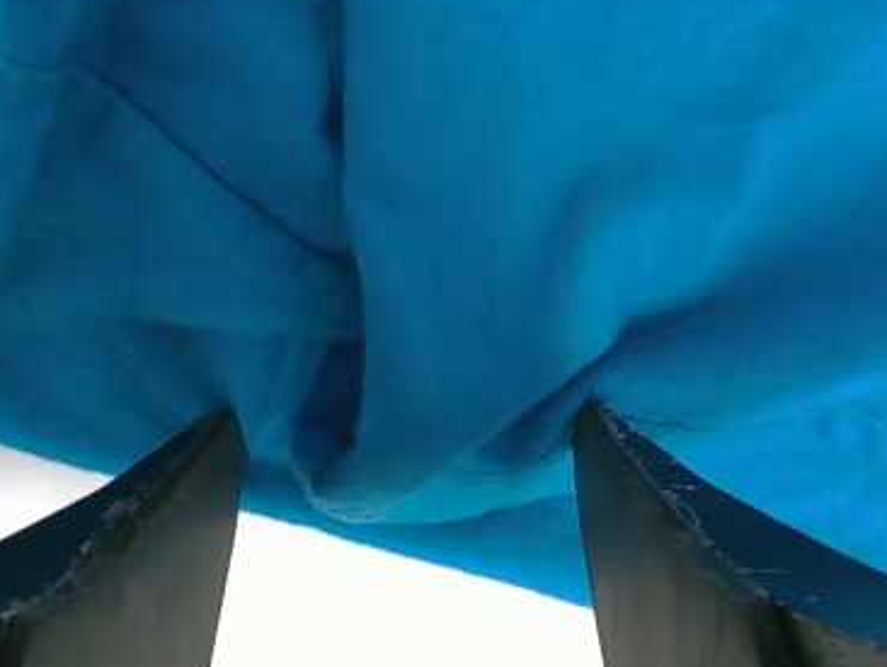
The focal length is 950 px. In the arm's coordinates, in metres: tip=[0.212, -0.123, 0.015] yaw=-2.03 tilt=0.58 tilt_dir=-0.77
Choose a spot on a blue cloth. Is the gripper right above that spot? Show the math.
Blue cloth: at (396, 98)
Where the gripper would land: (397, 426)
Offset right in the picture ≈ -0.002 m
Offset up in the picture ≈ 0.053 m
Picture right, in the arm's axes = (cos(yaw), sin(yaw)) = (cos(-2.03), sin(-2.03)) = (-0.443, -0.896)
Picture up, in the arm's axes = (-sin(yaw), cos(yaw)) = (0.896, -0.443)
Move = offset right · picture right + offset up · picture up = -0.002 · (-0.443, -0.896) + 0.053 · (0.896, -0.443) = (0.048, -0.022) m
New position = tip + move = (0.212, -0.123) + (0.048, -0.022) = (0.260, -0.145) m
Length of the move = √(0.048² + (-0.022)²) = 0.053 m
Lined up (within 0.02 m)? 0.053 ≥ 0.02, so no
